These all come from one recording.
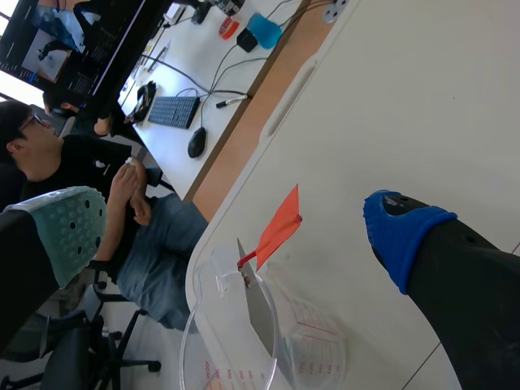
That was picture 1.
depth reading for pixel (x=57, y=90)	110 centimeters
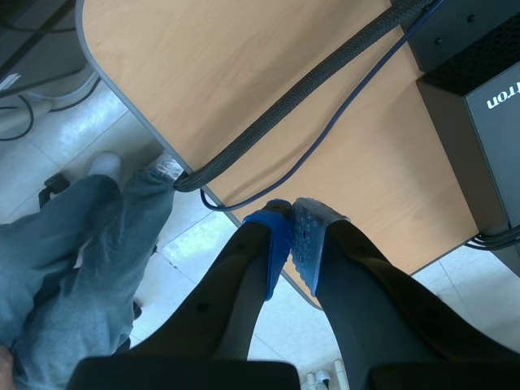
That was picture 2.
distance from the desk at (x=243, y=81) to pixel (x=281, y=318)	132 centimeters
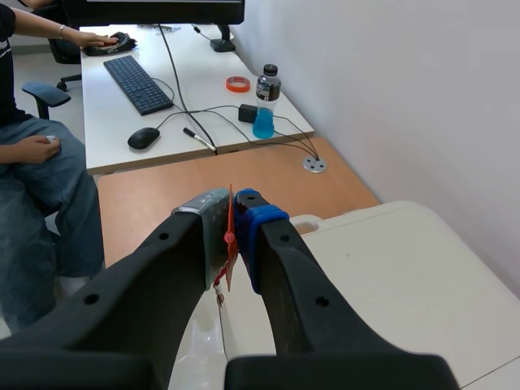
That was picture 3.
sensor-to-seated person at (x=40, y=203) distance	112 centimeters
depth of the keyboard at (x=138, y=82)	113 centimeters
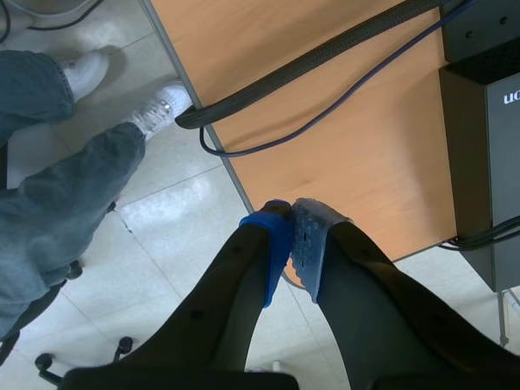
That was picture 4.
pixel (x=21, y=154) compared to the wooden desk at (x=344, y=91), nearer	The wooden desk at (x=344, y=91)
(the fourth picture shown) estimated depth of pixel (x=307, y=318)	152 centimeters
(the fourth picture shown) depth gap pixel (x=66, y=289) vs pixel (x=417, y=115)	105 centimeters
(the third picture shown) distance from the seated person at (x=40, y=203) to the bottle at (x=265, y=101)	88 centimeters
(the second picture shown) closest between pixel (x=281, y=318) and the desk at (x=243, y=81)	The desk at (x=243, y=81)
